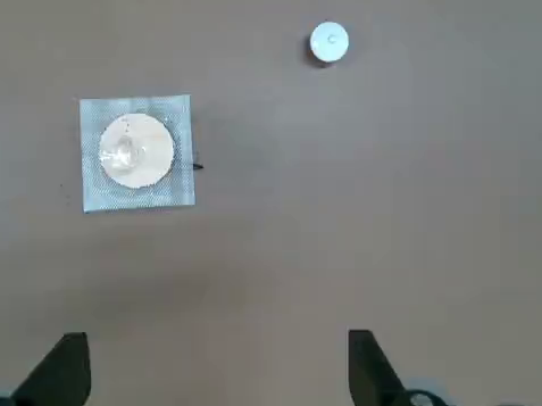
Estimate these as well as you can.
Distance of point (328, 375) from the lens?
0.66 meters
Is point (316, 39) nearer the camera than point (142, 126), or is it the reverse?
point (142, 126)
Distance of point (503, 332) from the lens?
0.67 meters
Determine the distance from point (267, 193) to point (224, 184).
0.06 meters
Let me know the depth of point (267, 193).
0.63 meters
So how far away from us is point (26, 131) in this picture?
0.60 meters
